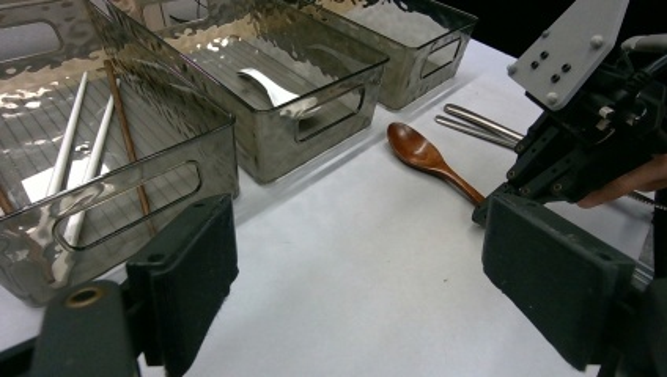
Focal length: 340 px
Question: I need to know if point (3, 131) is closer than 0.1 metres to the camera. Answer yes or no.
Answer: no

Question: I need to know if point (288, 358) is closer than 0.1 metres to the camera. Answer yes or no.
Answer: no

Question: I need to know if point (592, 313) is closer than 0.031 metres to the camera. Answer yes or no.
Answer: no

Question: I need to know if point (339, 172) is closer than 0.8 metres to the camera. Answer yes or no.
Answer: yes

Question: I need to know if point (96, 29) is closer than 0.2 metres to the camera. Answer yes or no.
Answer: no

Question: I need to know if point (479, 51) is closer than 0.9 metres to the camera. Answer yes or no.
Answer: yes

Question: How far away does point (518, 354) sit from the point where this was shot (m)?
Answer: 0.221

